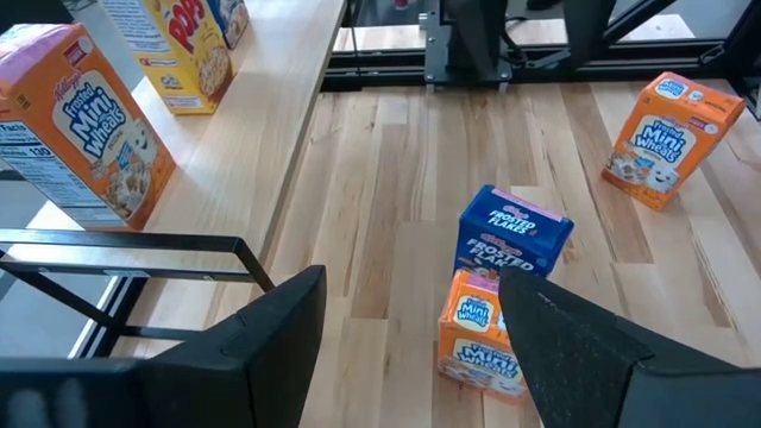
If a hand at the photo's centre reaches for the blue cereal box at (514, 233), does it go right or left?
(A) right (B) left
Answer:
A
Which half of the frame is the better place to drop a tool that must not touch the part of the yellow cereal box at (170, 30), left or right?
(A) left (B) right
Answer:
B
